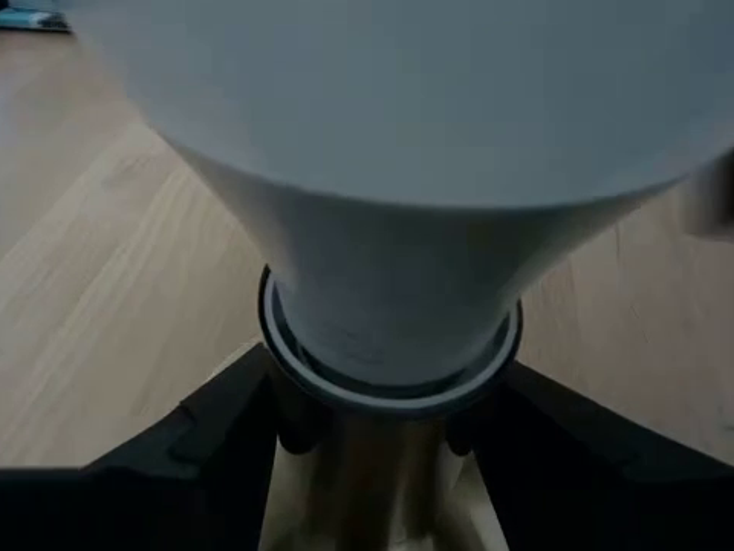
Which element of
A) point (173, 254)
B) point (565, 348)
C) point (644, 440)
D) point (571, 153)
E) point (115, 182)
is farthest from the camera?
point (115, 182)

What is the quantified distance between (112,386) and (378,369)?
121mm

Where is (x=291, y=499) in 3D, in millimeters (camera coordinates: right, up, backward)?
(-19, -57, -124)

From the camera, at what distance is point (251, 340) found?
163 mm

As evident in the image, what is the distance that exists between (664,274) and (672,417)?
0.061 m

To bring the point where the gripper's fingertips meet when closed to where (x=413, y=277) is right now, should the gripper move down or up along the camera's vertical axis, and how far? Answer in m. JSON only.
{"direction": "up", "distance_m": 0.020}

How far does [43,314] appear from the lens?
0.173 m

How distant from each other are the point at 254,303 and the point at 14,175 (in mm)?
151

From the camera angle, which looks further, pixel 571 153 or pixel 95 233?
pixel 95 233

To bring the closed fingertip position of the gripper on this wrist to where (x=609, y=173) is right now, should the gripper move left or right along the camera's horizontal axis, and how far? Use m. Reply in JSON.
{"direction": "right", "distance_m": 0.018}

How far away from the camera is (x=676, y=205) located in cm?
21.6

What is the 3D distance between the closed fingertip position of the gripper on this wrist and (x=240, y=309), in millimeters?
78

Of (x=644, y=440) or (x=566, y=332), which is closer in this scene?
(x=644, y=440)

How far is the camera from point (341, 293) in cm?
5.5

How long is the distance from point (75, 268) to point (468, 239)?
188mm

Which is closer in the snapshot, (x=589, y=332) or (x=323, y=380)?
(x=323, y=380)

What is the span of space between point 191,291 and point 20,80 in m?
0.229

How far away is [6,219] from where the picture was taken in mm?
204

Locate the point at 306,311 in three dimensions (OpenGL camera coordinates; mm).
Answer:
(-8, -5, -66)

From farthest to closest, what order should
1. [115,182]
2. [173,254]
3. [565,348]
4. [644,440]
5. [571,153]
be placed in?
[115,182] > [173,254] > [565,348] > [644,440] > [571,153]

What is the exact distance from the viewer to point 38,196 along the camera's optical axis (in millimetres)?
214

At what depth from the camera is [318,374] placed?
7.5cm

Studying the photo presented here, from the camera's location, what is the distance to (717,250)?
0.198 meters

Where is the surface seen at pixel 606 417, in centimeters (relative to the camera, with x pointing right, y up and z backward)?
(3.4, -2.0, -7.3)

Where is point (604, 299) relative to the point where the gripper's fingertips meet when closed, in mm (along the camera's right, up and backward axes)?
(82, 12, -70)

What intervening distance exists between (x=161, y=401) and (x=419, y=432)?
0.102m

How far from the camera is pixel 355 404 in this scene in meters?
0.074
